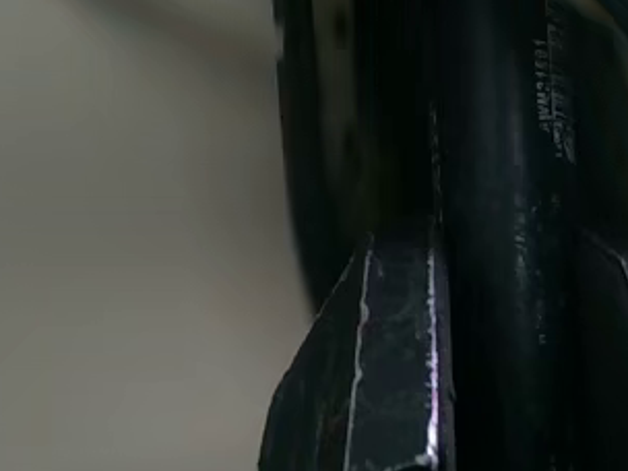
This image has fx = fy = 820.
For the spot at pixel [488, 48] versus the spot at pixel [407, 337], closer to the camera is the spot at pixel [407, 337].
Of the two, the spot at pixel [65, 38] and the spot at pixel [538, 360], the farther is the spot at pixel [65, 38].
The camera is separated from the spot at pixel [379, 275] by 7.7 centimeters.
